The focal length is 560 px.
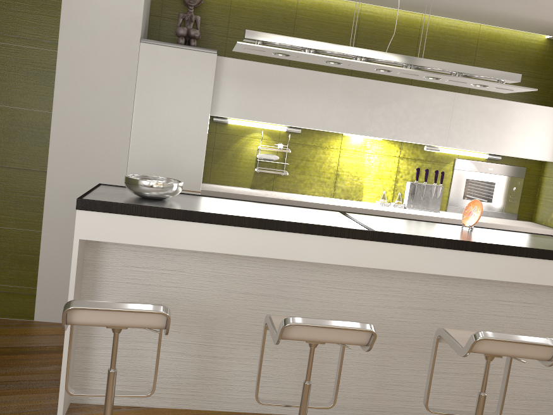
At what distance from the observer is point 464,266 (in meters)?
3.00

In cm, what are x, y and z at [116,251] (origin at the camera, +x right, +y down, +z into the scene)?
(-83, 23, 292)

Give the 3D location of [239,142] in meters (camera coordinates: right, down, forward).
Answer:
(-0.30, -0.53, 4.53)

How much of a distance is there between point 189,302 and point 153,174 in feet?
4.29

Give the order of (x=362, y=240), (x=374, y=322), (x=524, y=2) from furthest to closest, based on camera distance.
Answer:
1. (x=524, y=2)
2. (x=374, y=322)
3. (x=362, y=240)

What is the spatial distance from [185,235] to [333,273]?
87cm

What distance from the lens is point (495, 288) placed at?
10.7ft

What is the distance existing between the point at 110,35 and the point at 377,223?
222 centimetres

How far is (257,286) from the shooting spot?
120 inches

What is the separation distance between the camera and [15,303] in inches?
157

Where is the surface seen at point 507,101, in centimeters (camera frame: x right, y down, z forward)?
(184, -84, 447)

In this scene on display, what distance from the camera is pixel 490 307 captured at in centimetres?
329

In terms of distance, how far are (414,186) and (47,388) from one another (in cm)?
309

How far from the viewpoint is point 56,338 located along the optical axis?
3801mm

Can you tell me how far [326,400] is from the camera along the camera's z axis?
3.22 metres

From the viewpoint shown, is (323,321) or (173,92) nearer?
(323,321)

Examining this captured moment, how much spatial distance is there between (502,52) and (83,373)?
4068 mm

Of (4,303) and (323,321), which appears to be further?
(4,303)

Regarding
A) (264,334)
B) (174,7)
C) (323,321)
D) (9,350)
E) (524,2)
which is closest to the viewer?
(323,321)

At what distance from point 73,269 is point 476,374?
7.72 feet

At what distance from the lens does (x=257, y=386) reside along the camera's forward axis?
8.72 ft

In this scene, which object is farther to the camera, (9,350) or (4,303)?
(4,303)

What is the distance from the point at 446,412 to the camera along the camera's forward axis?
112 inches
